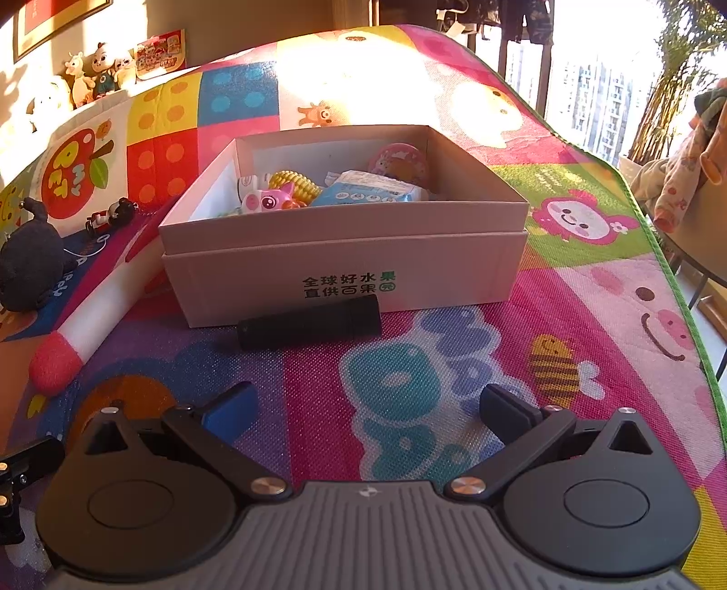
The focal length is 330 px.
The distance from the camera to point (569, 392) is 152 millimetres.
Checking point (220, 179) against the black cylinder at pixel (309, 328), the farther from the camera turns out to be point (220, 179).
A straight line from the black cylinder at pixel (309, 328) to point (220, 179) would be 162 millimetres long.
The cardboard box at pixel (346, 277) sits 174 millimetres from the camera.
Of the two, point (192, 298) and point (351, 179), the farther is point (351, 179).
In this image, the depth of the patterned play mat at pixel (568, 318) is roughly 194 millimetres.
